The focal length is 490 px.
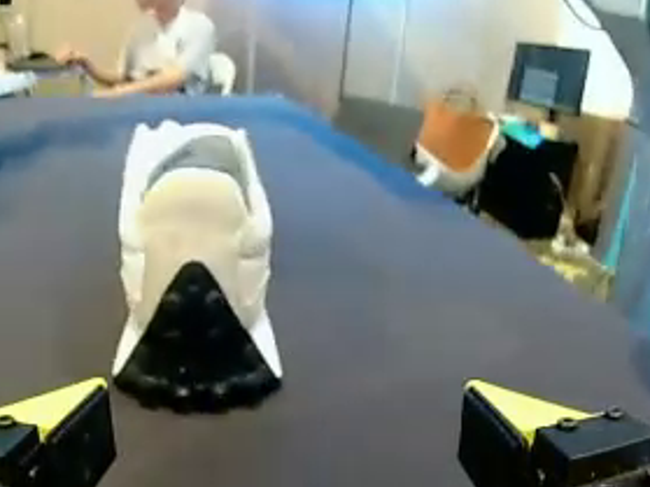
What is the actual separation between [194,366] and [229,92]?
6.645 feet

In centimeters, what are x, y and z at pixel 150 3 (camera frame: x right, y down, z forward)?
(-70.9, -97.7, 175.6)

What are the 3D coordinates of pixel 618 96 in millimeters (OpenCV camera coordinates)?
(1709, -799, 2388)

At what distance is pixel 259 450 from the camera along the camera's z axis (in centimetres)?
22.8

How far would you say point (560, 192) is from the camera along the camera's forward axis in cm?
242.5

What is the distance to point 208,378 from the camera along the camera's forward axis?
239 millimetres

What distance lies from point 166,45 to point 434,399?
1.943m

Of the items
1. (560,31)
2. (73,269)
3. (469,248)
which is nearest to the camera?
(73,269)

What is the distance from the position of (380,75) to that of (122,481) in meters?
2.358

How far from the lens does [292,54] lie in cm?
224.1

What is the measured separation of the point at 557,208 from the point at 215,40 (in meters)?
1.950

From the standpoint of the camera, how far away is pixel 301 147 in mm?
739

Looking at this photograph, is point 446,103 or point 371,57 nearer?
point 446,103

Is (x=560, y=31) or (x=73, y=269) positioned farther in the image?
(x=560, y=31)

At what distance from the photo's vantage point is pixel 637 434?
0.071 metres

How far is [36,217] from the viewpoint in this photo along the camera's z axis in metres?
0.415

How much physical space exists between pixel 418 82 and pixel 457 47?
1.084 feet

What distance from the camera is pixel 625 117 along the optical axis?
2371 millimetres

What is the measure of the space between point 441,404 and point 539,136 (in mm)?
2404

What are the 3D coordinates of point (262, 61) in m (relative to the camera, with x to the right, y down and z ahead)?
(-0.293, -0.861, 2.216)

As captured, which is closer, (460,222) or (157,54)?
(460,222)

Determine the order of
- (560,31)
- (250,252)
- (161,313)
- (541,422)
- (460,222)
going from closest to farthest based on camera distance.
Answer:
(541,422) → (161,313) → (250,252) → (460,222) → (560,31)

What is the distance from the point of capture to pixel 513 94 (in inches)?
106.01
